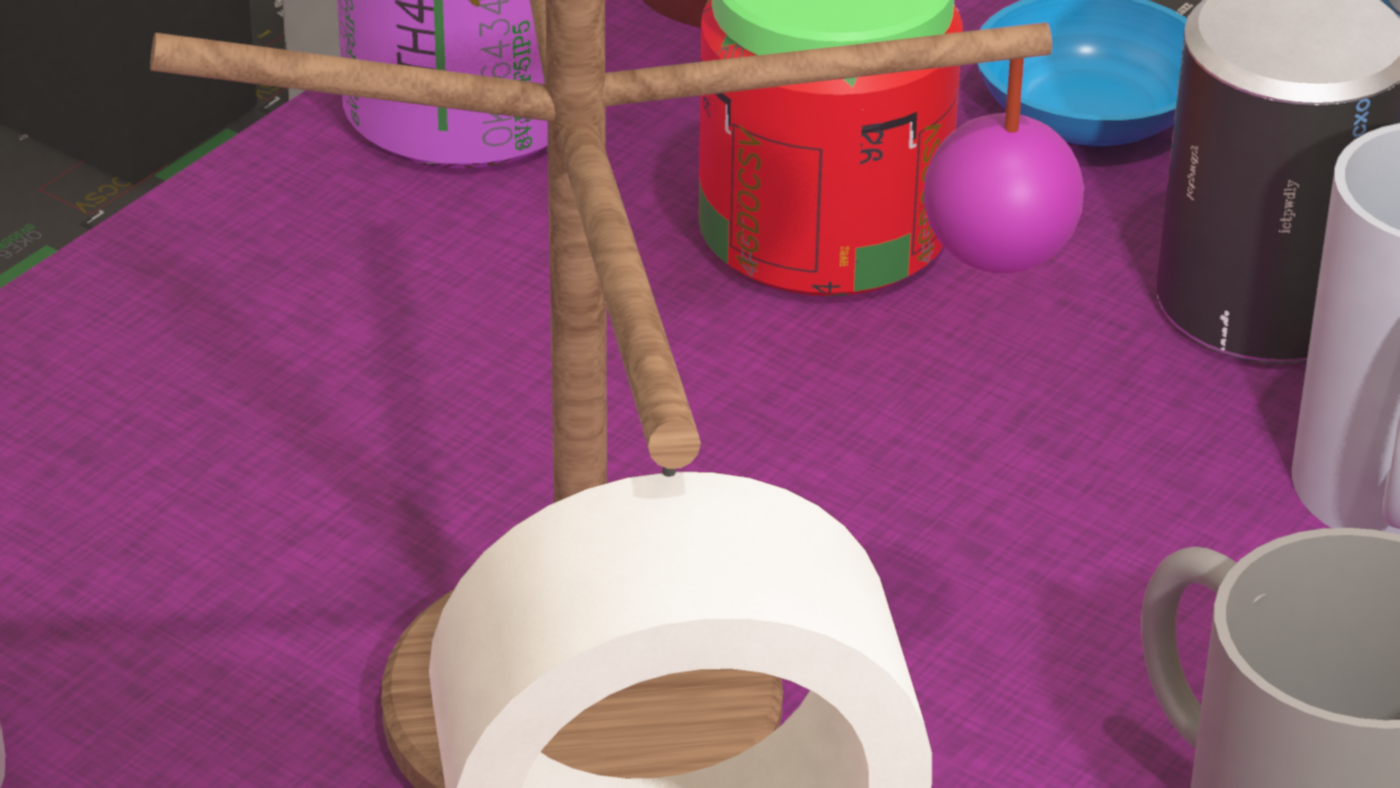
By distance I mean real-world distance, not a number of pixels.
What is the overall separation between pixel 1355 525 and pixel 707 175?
9.94 inches

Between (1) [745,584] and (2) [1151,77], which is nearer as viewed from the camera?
(1) [745,584]

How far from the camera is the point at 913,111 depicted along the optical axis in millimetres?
1184

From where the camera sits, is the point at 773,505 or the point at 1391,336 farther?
the point at 1391,336

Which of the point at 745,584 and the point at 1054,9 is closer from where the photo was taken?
the point at 745,584

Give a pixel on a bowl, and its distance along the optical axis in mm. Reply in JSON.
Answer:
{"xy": [1096, 68], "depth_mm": 1334}

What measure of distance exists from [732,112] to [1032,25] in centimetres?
26.7

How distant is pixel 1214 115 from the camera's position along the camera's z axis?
45.30 inches

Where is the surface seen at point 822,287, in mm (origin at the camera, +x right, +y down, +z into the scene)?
(41, -36, 1217)

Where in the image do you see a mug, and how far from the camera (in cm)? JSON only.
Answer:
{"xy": [1301, 644], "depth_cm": 99.7}

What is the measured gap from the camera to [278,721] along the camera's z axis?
1.055m

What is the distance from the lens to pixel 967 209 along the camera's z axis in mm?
950

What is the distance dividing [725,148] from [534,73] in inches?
3.74

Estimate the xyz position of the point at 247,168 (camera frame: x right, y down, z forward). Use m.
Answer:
(-0.161, -0.080, 1.284)

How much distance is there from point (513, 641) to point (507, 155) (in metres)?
0.544

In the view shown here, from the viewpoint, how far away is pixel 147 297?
1.221m

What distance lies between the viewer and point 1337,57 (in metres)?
1.145

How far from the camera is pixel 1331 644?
999 mm

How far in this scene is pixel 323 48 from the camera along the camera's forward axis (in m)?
2.902
